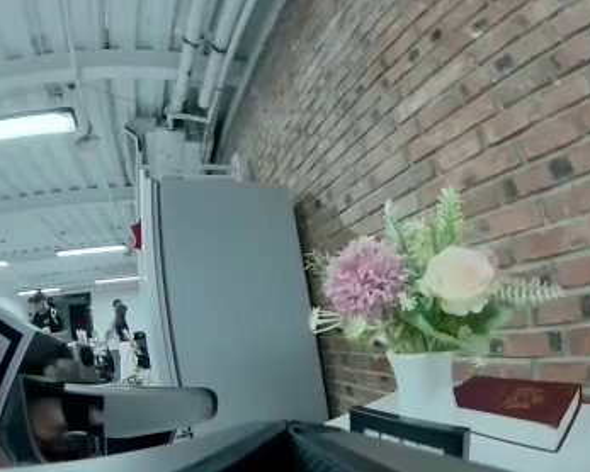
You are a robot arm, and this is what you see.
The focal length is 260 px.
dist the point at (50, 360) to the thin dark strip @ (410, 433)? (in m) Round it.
0.28
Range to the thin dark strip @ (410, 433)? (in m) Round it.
0.15
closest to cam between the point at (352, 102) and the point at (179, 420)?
point at (179, 420)
